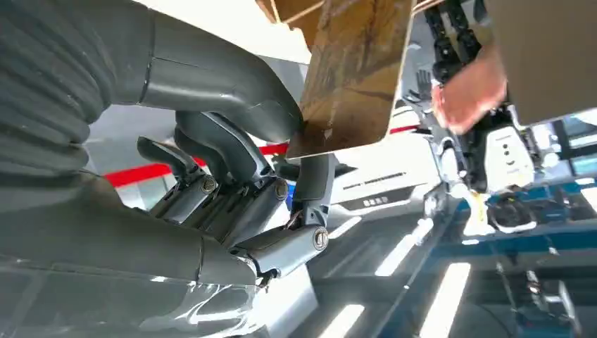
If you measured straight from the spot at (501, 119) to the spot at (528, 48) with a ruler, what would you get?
about 196.1 cm
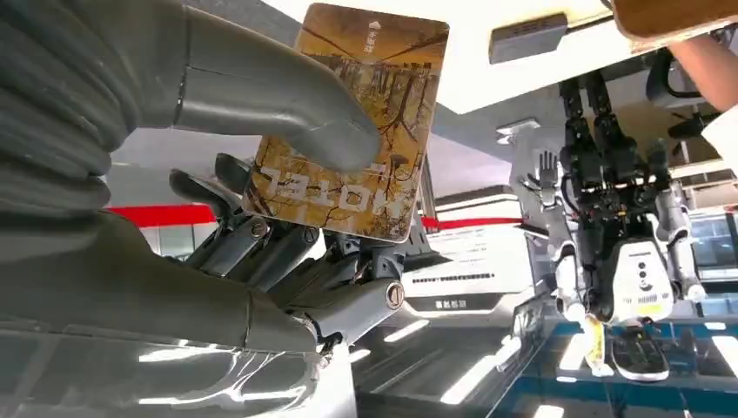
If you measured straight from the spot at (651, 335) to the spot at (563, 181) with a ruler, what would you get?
about 86.8 cm
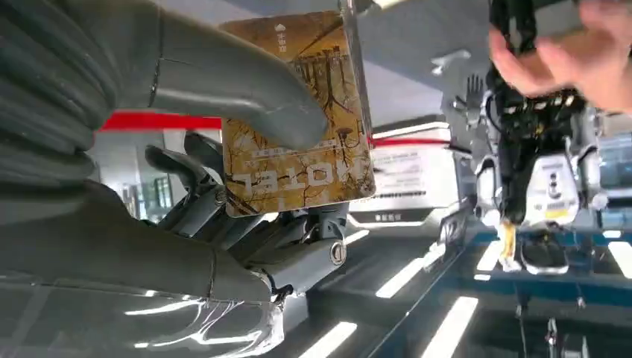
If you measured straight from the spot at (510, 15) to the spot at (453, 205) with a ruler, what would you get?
about 595.8 cm
